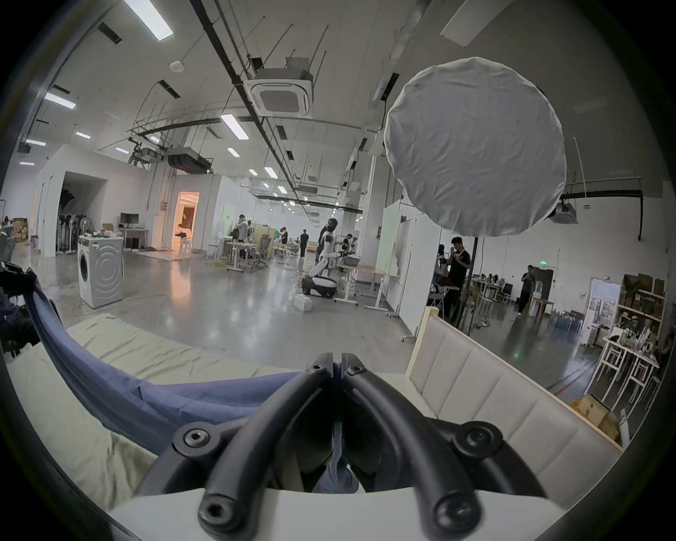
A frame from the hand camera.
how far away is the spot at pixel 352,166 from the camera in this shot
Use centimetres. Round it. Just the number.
657
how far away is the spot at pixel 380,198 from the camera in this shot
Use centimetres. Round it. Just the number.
568
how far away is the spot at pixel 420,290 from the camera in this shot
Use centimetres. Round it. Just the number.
264
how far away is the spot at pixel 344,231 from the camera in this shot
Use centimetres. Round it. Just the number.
684
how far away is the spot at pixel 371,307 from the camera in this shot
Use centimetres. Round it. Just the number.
380
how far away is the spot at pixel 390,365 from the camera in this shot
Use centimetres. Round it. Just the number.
187
